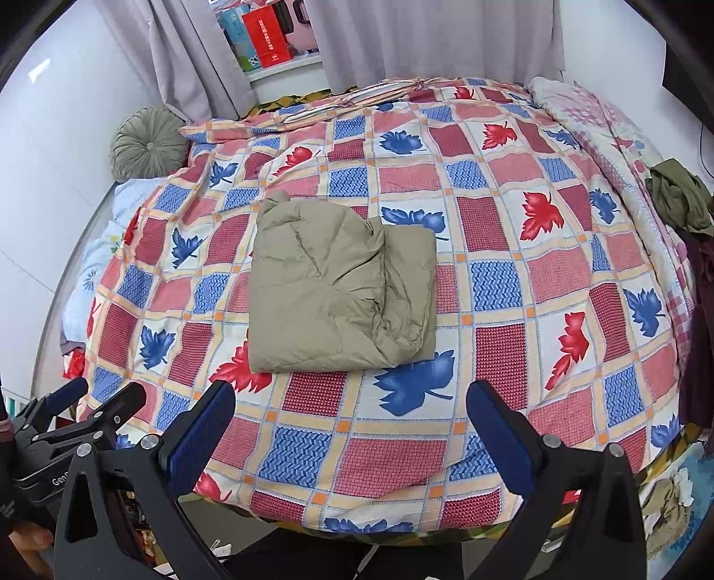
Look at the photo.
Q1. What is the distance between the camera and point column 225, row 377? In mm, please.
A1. 472

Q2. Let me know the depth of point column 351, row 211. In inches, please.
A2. 16.7

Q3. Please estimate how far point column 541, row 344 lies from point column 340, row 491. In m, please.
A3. 0.396

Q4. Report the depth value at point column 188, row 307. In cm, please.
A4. 56.6

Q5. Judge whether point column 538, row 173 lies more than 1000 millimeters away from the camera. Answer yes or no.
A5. no

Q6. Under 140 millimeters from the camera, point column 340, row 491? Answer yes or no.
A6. no

